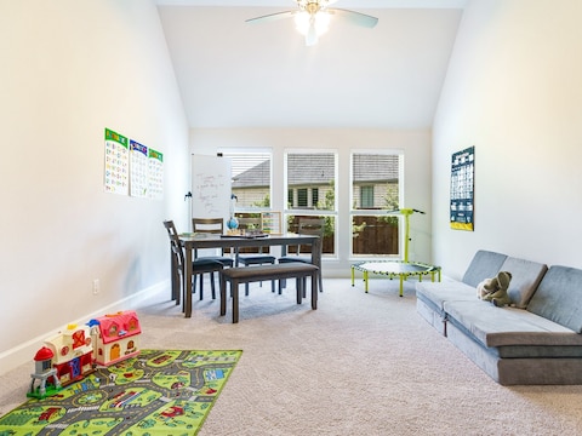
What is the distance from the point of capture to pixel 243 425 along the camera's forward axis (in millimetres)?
1890

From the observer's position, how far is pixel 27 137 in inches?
108

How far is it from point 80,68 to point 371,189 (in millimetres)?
4291

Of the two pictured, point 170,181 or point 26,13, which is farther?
point 170,181

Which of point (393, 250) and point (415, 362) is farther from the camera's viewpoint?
point (393, 250)

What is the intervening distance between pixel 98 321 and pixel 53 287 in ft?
1.93

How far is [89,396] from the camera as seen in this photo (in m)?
2.25

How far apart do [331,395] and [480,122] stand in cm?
344

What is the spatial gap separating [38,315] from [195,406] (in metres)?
1.53

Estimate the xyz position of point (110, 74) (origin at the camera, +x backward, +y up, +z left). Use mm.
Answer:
(-3826, 1349, 1678)

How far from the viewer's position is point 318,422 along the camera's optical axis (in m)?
1.90

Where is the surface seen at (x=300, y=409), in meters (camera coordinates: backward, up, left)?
(-2.03, -0.99, -0.05)

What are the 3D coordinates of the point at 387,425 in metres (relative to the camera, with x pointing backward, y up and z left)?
(-1.84, -0.99, -0.46)

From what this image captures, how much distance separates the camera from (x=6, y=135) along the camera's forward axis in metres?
2.57

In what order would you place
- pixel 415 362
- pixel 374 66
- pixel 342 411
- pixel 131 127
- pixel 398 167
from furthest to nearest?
pixel 398 167
pixel 374 66
pixel 131 127
pixel 415 362
pixel 342 411

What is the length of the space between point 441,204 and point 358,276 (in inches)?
67.1

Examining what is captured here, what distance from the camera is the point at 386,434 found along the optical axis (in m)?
1.77

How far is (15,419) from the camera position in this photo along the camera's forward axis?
79.4 inches

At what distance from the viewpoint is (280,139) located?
20.4ft

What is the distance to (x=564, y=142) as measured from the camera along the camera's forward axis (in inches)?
110

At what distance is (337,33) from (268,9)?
0.88 meters

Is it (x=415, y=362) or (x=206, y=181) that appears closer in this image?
(x=415, y=362)

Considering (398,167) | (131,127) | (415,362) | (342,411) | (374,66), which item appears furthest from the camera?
(398,167)
